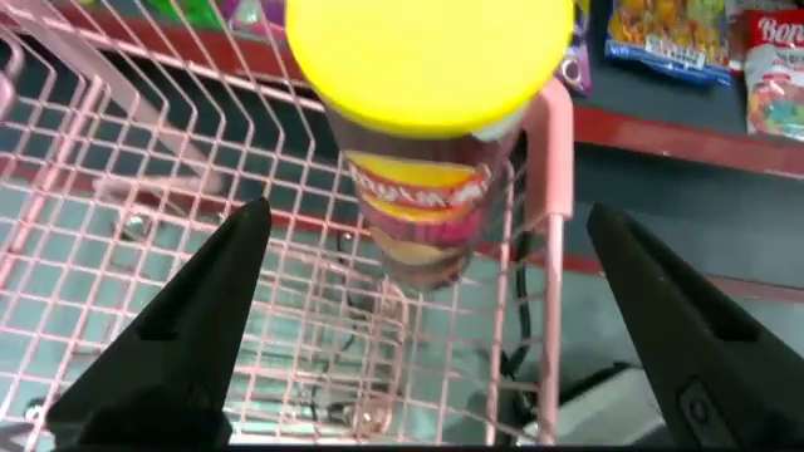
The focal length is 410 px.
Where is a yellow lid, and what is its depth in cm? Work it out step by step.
Position in the image: (425, 68)
Opposite edges: (302, 68), (553, 68)
Size in the image = 553 - 302 = 251 px
Real size ≈ 6.3 cm
Depth = focal length · real size / size in the image = 410 · 6.3 / 251 = 10.3 cm
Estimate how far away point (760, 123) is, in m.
0.496
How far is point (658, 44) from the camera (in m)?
0.473
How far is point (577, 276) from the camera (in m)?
0.881
